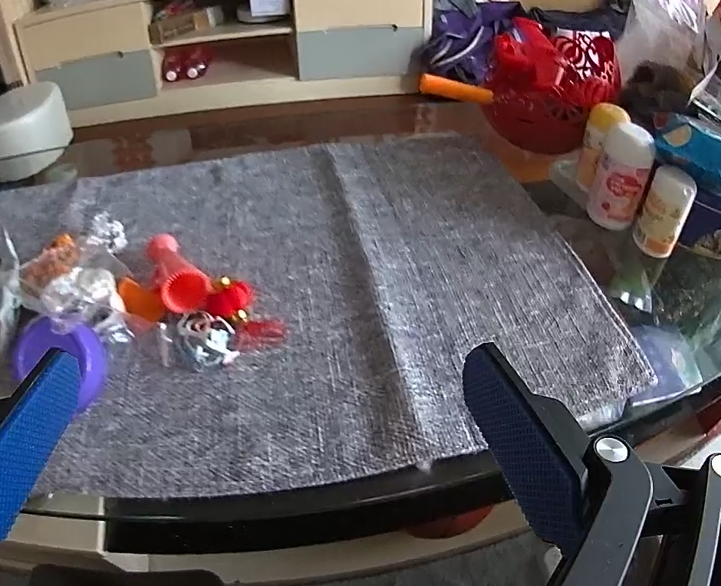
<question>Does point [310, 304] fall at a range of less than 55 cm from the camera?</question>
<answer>yes</answer>
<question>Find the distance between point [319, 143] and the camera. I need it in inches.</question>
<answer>Depth: 21.9 in.</answer>
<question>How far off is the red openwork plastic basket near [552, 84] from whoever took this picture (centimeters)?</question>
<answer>Its depth is about 49.5 cm.</answer>
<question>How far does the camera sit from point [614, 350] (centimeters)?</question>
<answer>That's 34.2 cm.</answer>
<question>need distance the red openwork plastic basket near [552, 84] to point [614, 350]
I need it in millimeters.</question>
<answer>It comes to 327 mm.</answer>
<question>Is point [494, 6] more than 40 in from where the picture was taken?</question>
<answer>yes</answer>
